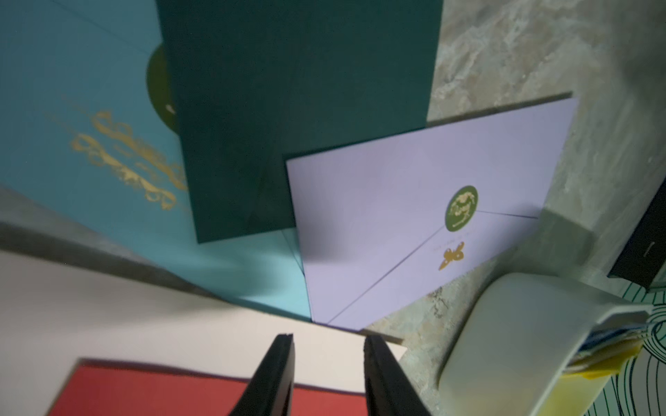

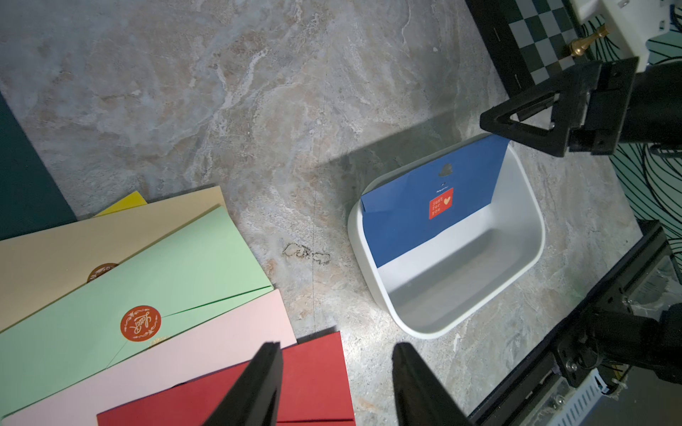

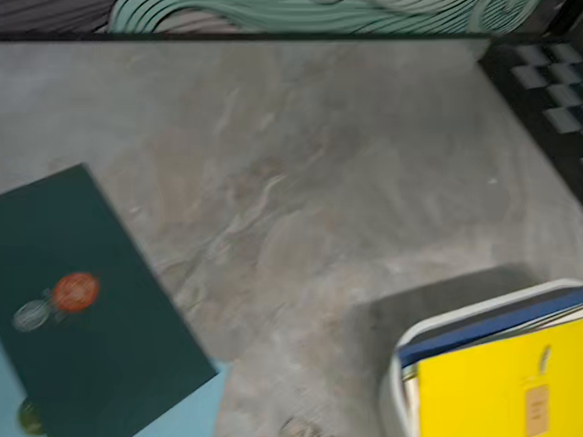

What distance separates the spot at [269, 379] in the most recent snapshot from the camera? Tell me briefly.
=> 0.371 metres.
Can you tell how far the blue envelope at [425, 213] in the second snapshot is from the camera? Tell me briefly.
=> Roughly 0.275 metres from the viewpoint.
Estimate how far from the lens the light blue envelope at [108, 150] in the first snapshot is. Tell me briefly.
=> Somewhere near 0.072 metres.
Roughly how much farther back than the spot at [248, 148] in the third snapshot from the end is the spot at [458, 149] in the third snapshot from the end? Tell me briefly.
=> Close to 0.048 metres.
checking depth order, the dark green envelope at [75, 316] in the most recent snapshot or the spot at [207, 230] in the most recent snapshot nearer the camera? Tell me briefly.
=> Should be the dark green envelope at [75, 316] in the most recent snapshot.
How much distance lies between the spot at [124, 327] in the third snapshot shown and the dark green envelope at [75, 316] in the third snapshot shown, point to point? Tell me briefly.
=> That's roughly 0.035 metres.
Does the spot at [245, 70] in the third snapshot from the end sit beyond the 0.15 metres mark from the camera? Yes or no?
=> no
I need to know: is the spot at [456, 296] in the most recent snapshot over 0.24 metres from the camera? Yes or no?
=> yes
